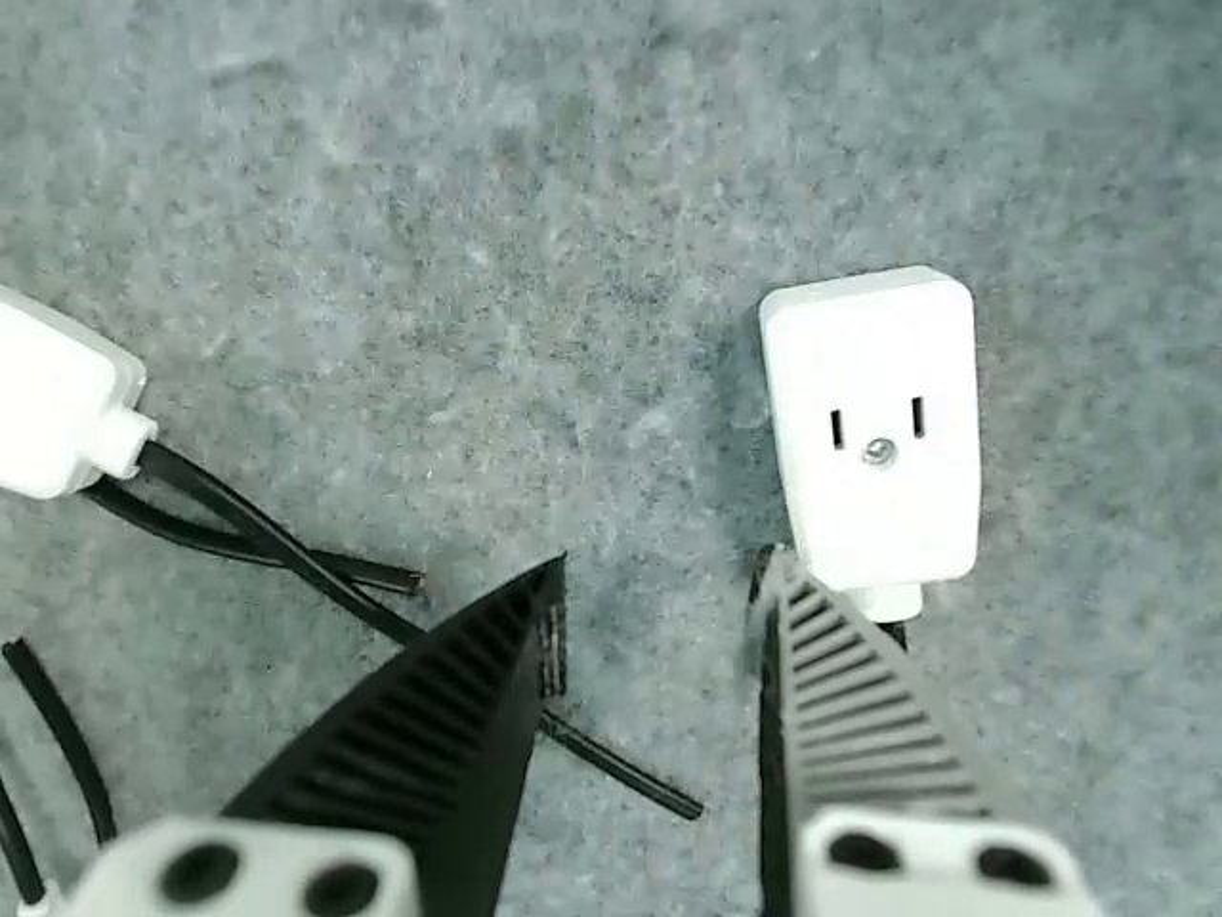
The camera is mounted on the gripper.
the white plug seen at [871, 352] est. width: 3 cm
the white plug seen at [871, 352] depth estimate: 13 cm
